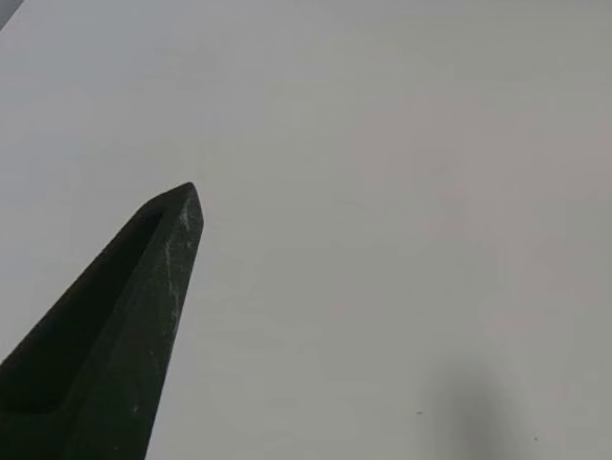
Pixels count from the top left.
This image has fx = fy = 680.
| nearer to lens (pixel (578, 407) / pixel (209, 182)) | pixel (578, 407) |
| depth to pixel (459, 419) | 18.4 cm |
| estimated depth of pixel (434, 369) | 19.7 cm |
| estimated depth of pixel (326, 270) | 23.3 cm |
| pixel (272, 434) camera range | 19.3 cm |
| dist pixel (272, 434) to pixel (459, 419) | 5.3 cm |
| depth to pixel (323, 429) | 19.1 cm |
